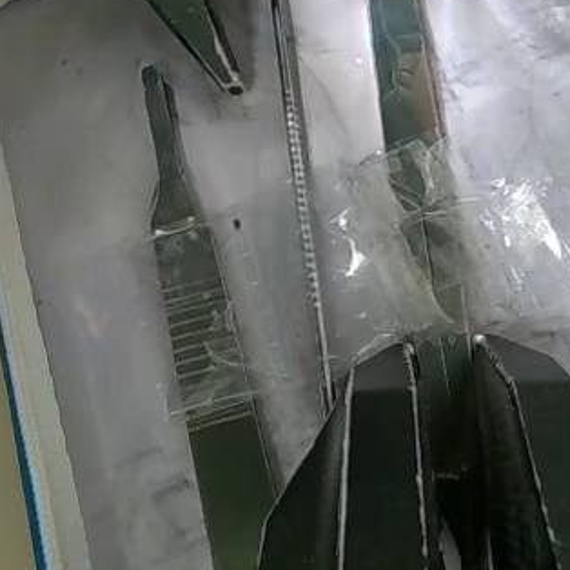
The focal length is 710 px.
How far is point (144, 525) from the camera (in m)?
0.105
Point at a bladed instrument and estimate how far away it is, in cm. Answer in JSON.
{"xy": [411, 122], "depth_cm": 11.9}
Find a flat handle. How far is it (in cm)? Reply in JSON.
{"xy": [191, 304], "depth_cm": 11.2}
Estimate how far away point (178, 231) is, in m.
0.116
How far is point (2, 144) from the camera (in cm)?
12.7
